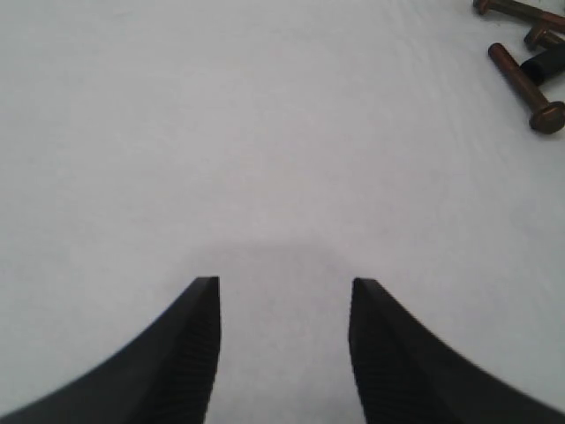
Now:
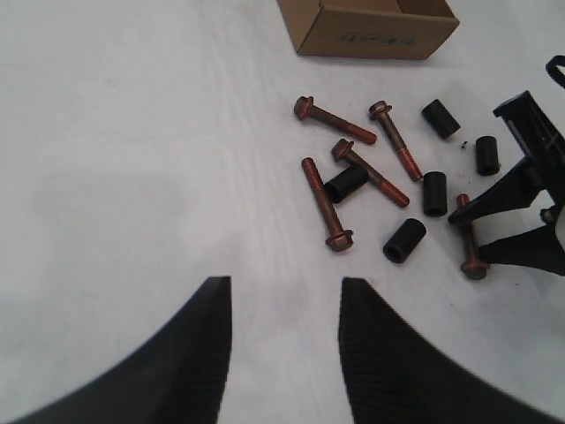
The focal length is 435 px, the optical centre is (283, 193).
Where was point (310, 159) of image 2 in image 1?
[499, 44]
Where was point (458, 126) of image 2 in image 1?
out of view
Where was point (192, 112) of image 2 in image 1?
[361, 13]
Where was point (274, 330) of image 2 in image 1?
[471, 203]
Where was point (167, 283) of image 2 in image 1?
[345, 151]
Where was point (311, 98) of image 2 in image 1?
out of view
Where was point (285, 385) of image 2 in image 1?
[491, 258]
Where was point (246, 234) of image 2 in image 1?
[428, 114]
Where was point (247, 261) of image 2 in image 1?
[431, 137]
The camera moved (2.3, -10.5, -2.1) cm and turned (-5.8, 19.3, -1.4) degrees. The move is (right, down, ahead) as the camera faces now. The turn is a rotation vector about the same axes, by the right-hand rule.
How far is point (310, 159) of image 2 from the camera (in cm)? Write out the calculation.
In image 1: (499, 44)
Lens distortion: small
With the camera's turn undone = (499, 44) rotated by (5.8, -19.3, 1.4) degrees = (345, 14)
Disparity in y = 14 - 159 = -145 px
Pixels from centre = 14 - 193 = -179 px
Depth = (focal length × move down - pixels from centre × move ahead) / disparity = (435 × (-10.5) - (-179) × (-2.1)) / (-145) = (-4567.5 - 375.9) / (-145) = -4943.4 / (-145) = 34.1 cm
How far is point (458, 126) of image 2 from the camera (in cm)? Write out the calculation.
In image 1: out of view, so can't triangulate
Depth by eye ≈ 40.3 cm
